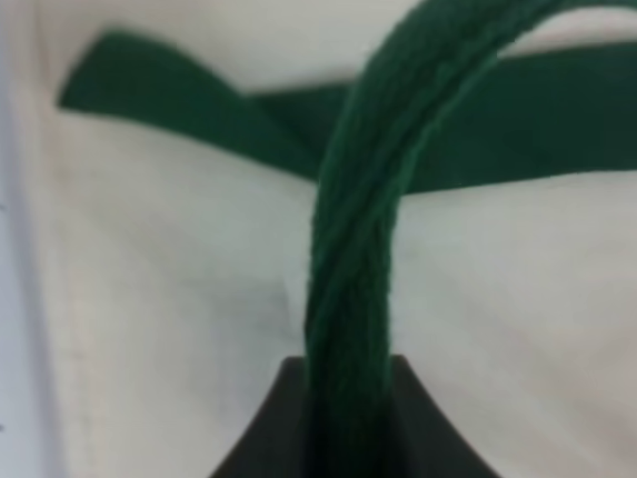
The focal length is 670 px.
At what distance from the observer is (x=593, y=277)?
0.254 meters

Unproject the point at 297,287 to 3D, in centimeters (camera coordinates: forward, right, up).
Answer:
(25.7, -0.8, -1.8)

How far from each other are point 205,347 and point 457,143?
0.398ft

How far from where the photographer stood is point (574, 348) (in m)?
0.259

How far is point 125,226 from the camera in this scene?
0.832 feet

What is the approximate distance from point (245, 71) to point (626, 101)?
0.133 m

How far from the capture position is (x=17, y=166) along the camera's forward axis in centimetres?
25.1

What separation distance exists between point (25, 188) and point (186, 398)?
99 millimetres

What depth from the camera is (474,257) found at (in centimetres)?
25.3

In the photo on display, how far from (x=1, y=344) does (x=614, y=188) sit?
237 millimetres

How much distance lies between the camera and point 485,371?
26.0 cm

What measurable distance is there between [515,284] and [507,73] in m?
0.077

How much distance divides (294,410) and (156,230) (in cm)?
17.6

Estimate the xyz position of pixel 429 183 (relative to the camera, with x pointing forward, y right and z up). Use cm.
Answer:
(24.4, 4.0, 2.0)

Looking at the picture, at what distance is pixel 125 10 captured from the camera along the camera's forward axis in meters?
0.241

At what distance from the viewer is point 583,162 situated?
0.791ft

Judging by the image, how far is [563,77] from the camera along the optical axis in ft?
0.763

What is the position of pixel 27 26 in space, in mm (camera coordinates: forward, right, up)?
(242, -104, 76)
